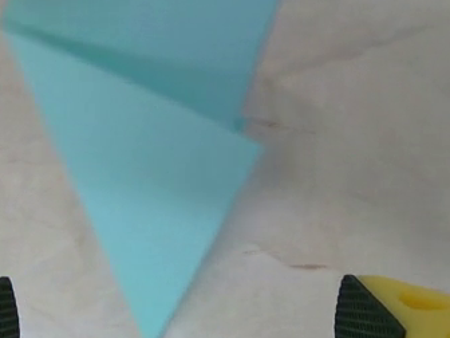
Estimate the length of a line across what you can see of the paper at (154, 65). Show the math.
True size ≈ 9.4 cm
Endpoints: (8, 6), (243, 101)
Size in the image = √((243 - 8)² + (101 - 6)²) = 253 px
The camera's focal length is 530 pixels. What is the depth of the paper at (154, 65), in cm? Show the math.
Distance from the camera = focal length × true size / size in the image = 530 × 9.4 / 253 = 19.7 cm
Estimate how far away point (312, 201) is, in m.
0.20
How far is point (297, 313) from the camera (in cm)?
19.0
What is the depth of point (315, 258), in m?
0.19
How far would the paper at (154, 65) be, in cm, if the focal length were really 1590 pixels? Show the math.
Distance from the camera = focal length × true size / size in the image = 1590 × 9.4 / 253 = 59.1 cm
